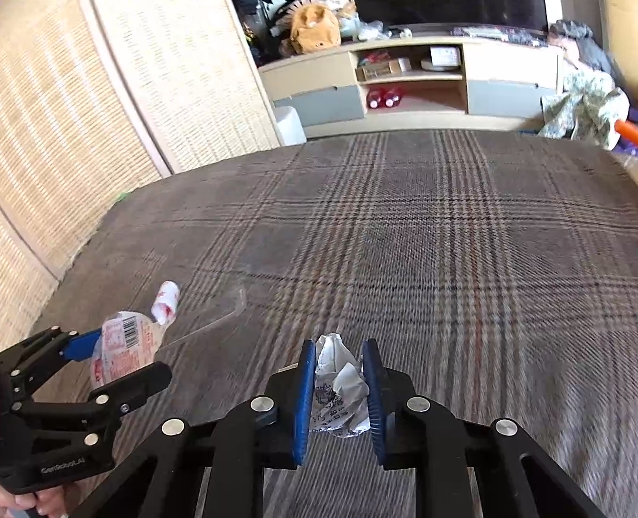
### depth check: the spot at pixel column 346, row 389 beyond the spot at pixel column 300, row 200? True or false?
false

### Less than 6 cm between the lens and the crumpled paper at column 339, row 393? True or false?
false

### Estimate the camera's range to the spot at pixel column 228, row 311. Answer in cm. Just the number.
23.5

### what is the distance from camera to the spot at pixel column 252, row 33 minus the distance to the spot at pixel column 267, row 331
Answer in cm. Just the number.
117.1

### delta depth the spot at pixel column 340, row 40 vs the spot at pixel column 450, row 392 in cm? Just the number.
102.5

